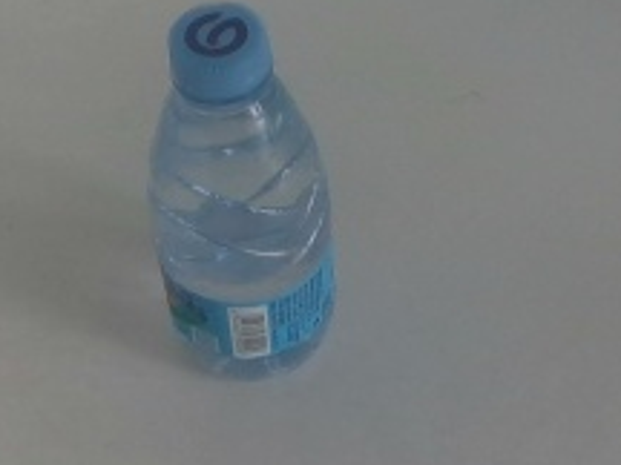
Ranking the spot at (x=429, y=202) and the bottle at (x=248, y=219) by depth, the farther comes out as the spot at (x=429, y=202).
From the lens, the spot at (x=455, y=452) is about 48.9 cm away.
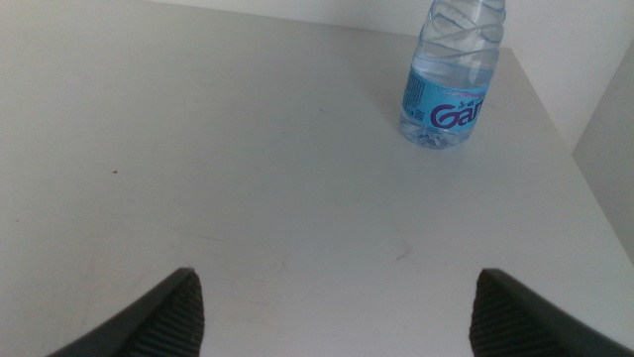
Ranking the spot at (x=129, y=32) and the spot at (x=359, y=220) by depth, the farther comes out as the spot at (x=129, y=32).
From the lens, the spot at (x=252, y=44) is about 52.6 cm away.
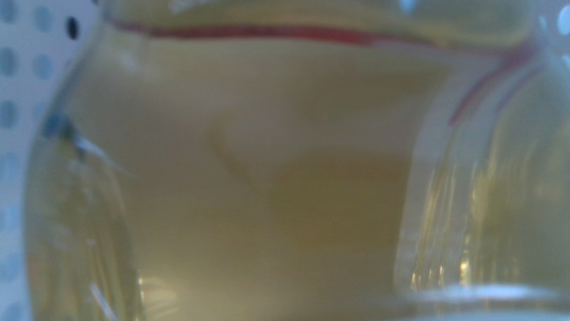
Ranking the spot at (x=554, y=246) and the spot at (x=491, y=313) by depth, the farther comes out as the spot at (x=554, y=246).
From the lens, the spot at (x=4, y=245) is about 20.0 cm away.
